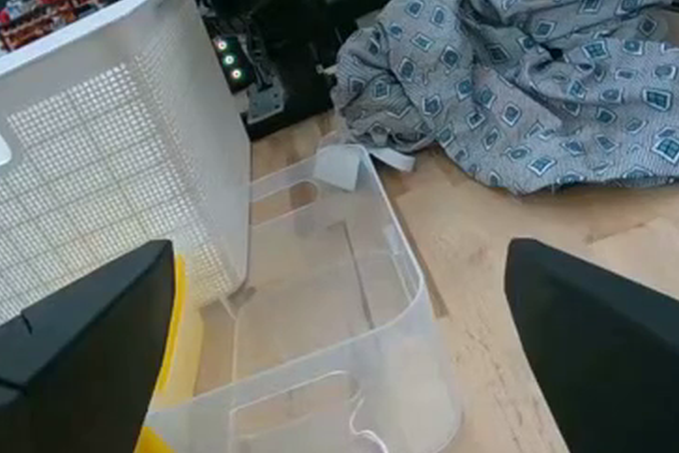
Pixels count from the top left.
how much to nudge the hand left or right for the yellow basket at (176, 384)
2.9 inches left
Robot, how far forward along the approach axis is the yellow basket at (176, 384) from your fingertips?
7.1 inches
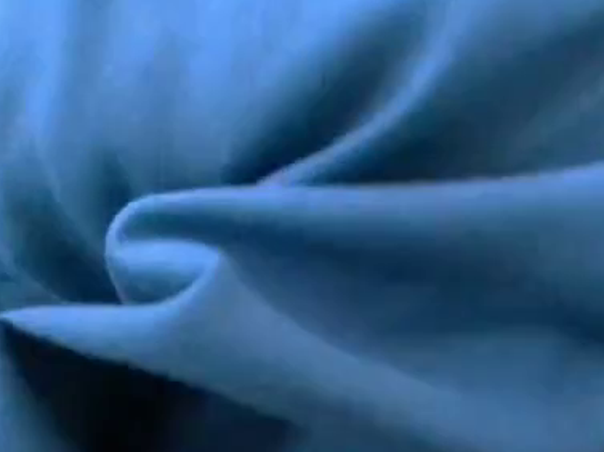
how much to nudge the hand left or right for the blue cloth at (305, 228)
0.4 inches left
